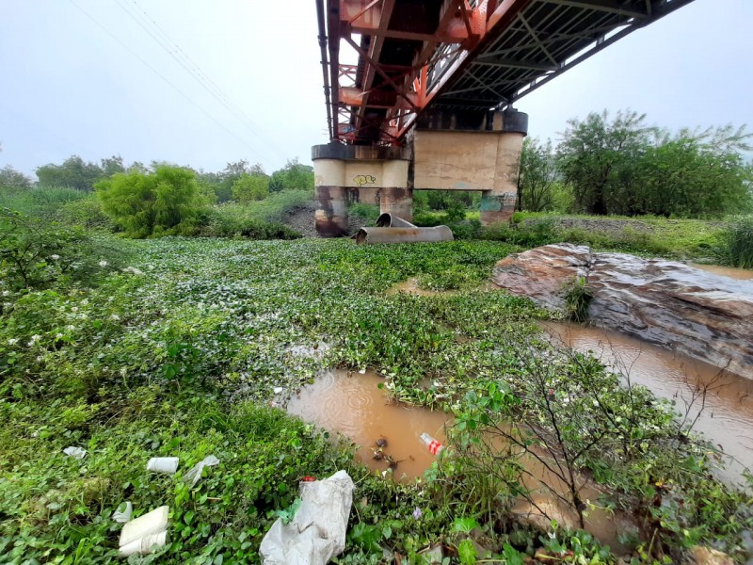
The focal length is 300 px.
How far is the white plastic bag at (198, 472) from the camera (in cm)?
186.1
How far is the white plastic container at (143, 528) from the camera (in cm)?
150.8
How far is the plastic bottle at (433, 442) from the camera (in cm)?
255.1
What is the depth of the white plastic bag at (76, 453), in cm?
195.6
